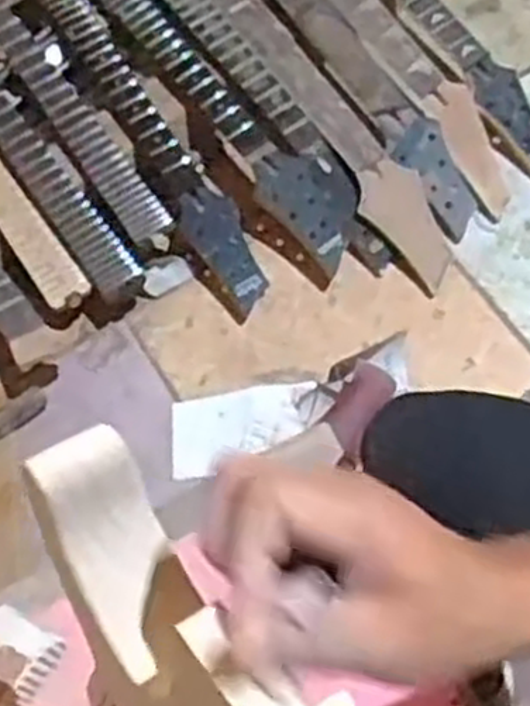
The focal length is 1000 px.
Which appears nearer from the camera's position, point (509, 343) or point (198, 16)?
point (509, 343)

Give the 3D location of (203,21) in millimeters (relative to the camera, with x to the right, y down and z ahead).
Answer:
(-81, -446, 1421)

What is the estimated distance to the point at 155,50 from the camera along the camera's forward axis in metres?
1.43

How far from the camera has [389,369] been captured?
120.7 centimetres

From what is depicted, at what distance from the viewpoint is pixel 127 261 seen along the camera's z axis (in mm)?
1312

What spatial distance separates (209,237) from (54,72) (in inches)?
13.29

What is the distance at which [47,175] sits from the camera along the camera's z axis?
136.5cm

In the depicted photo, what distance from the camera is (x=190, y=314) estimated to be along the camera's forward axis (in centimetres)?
129.1

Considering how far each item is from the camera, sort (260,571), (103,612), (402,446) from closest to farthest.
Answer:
(260,571)
(103,612)
(402,446)

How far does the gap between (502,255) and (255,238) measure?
1.048 ft

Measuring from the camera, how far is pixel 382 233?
4.247ft

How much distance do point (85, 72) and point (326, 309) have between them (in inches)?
18.89

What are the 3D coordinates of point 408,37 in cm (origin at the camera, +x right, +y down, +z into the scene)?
(19.1, -41.7, 137.3)

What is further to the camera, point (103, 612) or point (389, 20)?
point (389, 20)

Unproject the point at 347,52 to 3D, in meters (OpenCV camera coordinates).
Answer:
(0.112, -0.399, 1.386)

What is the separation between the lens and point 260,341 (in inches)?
50.40

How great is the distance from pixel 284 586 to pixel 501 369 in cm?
92.6

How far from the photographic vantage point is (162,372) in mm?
1265

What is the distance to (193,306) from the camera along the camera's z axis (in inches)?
50.98

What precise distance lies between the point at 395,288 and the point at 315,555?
37.80 inches

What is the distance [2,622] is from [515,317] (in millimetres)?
755

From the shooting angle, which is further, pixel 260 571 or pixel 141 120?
pixel 141 120

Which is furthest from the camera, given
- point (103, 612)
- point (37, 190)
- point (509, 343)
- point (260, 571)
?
point (37, 190)
